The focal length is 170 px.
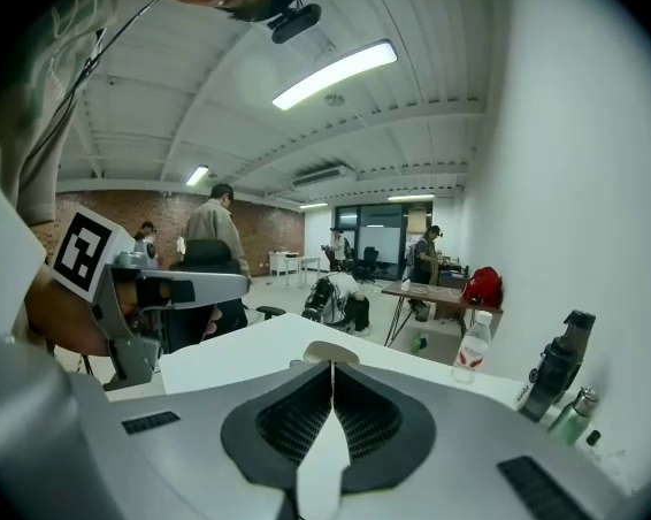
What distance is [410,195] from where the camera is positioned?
4.344 meters

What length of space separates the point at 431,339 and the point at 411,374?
194.0 cm

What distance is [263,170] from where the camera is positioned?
12.240 ft

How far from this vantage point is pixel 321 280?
1.916 m

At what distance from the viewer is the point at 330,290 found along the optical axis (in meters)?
1.841

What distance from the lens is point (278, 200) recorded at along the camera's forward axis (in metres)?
5.095

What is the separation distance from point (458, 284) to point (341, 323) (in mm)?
1913

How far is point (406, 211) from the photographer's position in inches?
181.70

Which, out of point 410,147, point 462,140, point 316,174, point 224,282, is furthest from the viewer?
point 316,174

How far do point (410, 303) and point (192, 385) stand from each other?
3.302 metres

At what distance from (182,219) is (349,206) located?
4.538m

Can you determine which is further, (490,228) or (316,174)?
(316,174)

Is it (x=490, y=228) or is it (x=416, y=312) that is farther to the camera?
(x=416, y=312)

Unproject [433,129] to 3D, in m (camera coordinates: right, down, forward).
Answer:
(1.541, -1.973, 2.028)

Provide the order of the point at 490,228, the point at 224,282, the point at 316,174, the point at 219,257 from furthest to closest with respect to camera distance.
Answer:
the point at 316,174 > the point at 490,228 > the point at 219,257 > the point at 224,282

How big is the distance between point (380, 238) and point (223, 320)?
4625mm

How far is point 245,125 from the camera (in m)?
2.189

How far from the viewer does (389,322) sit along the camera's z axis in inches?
94.40

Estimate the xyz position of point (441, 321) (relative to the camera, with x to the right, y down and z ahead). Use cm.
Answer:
(186.6, 96.1, 236.9)

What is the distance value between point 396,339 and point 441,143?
10.324 ft

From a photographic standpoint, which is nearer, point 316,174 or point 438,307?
point 438,307

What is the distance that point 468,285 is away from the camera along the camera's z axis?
1.197 meters

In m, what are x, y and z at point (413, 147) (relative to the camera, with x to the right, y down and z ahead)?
(1.509, -2.010, 2.626)
